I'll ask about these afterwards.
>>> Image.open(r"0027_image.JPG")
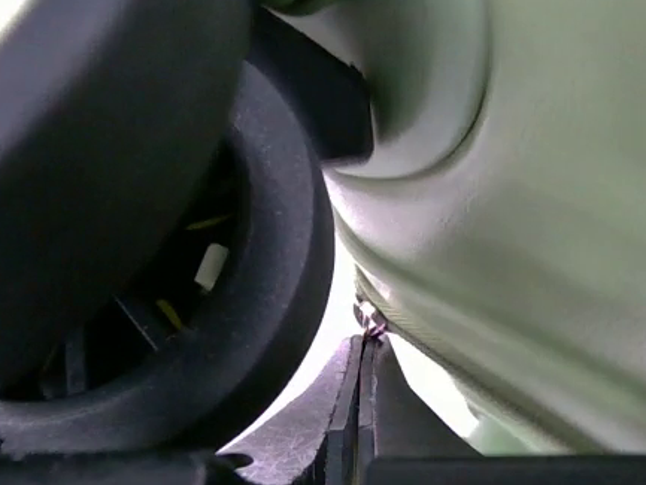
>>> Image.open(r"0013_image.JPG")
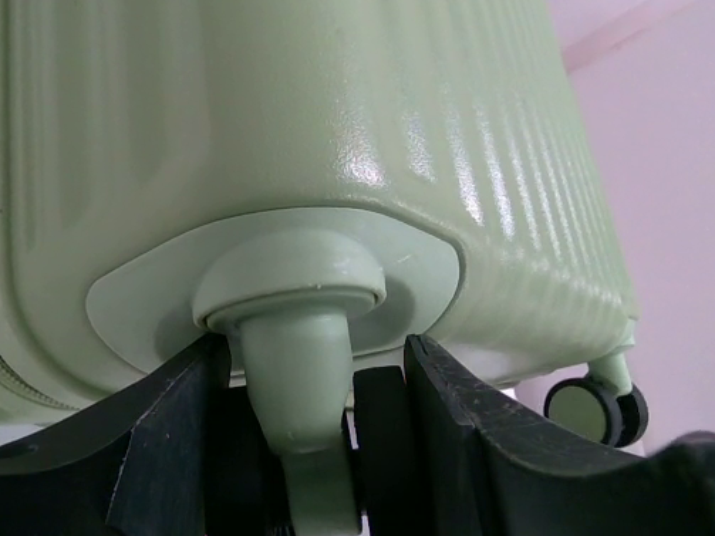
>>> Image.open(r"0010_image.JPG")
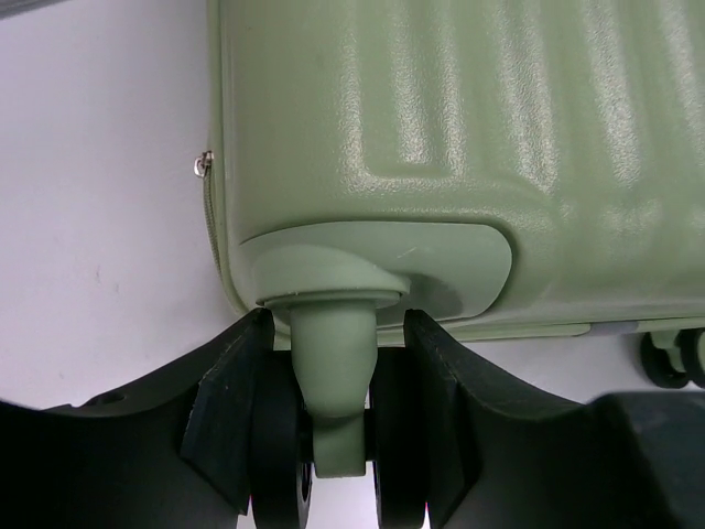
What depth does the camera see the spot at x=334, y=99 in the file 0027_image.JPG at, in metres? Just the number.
0.136

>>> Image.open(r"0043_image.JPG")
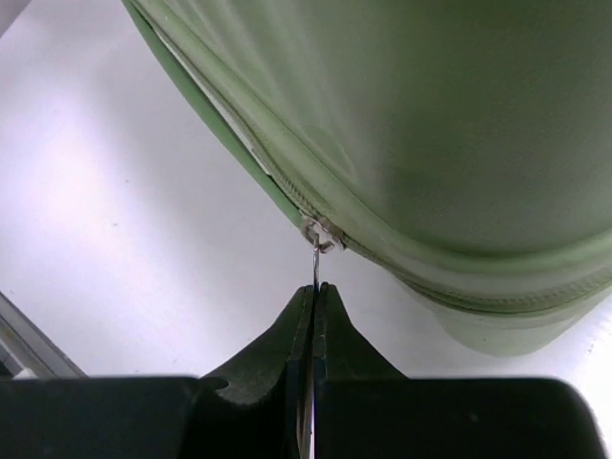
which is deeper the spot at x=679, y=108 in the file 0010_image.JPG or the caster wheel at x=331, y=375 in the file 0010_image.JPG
spot at x=679, y=108 in the file 0010_image.JPG

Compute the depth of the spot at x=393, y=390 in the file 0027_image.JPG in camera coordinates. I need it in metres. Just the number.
0.107

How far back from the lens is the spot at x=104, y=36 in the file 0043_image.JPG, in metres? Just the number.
0.446

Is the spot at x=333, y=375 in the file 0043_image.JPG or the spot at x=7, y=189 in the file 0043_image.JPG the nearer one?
spot at x=333, y=375 in the file 0043_image.JPG

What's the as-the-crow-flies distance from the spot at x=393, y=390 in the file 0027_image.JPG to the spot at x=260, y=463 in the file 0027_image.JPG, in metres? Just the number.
0.037

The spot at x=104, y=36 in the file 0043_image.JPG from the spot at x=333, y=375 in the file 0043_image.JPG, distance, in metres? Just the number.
0.464

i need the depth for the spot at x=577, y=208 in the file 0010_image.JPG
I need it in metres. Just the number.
0.128

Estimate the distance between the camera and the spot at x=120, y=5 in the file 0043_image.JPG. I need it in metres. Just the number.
0.455

